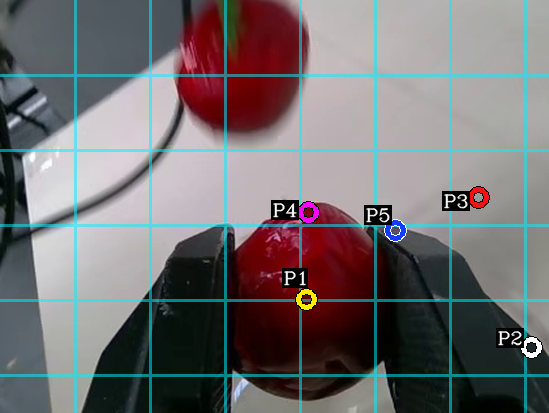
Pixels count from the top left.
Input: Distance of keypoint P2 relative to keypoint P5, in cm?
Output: approx. 3.5 centimetres
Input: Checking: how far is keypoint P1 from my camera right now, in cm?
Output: approx. 7.8 centimetres
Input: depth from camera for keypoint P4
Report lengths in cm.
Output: approx. 8.8 centimetres
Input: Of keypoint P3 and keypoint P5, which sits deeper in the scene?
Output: keypoint P3
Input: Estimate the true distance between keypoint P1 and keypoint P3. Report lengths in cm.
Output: approx. 28.5 centimetres
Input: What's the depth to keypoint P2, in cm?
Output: approx. 6.3 centimetres
